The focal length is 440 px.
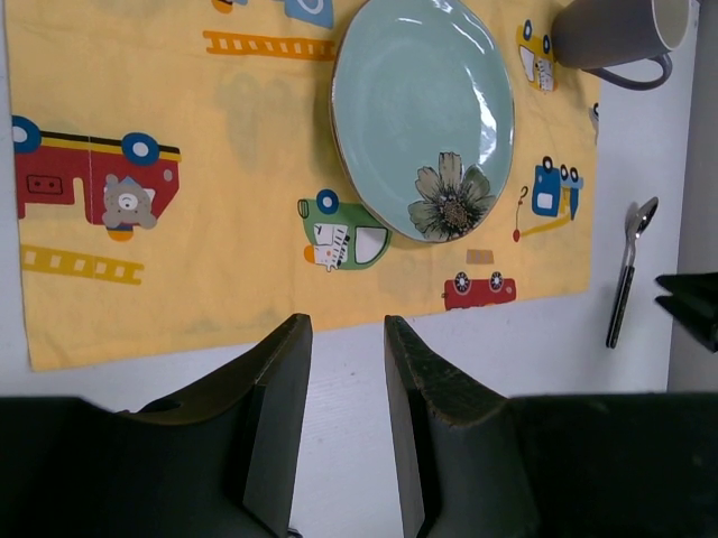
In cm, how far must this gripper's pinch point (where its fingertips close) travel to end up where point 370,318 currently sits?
20.5

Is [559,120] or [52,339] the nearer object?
[52,339]

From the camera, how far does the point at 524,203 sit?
1.489 ft

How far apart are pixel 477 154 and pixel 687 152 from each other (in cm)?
53.2

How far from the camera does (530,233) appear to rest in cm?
46.5

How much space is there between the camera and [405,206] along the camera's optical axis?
35.3 cm

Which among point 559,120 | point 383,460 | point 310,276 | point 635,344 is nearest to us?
point 310,276

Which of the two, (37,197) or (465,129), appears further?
(465,129)

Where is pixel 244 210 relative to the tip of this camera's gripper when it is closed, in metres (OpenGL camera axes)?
(-0.071, 0.059, -0.135)

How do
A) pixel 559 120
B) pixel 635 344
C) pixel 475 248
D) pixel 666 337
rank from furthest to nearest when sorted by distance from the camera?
pixel 666 337 > pixel 635 344 > pixel 559 120 > pixel 475 248

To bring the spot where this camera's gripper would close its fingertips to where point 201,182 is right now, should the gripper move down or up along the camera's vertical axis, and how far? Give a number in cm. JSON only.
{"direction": "up", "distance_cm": 7.3}

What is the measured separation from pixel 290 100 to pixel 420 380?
0.845 feet

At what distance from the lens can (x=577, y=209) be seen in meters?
0.515

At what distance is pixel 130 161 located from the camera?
0.802 feet

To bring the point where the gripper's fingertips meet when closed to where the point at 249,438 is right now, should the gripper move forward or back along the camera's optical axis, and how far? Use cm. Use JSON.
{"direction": "back", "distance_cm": 7.5}

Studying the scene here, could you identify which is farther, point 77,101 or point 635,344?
point 635,344

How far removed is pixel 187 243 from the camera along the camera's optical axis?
26.7 centimetres

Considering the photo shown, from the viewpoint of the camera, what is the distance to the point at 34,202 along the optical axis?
221 millimetres

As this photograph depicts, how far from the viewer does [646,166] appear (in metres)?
0.616

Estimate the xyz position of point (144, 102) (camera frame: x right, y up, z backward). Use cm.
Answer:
(-12.3, 9.8, -24.5)

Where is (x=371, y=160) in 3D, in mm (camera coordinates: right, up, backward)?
(7, 86, -331)

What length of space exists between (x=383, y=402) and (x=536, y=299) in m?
0.226

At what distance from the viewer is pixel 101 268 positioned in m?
0.241

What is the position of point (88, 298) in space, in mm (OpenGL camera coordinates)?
(-150, -13, -239)

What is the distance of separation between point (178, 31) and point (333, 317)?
0.687 ft

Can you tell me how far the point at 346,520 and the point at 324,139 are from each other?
30.2 cm

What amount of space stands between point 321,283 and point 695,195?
2.341 ft
